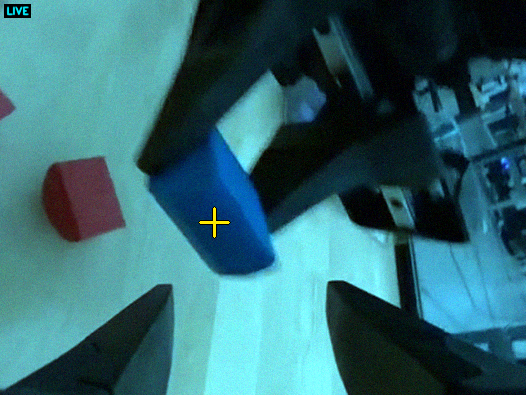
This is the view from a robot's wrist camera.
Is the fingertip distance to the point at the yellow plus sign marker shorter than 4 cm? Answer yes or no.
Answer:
yes
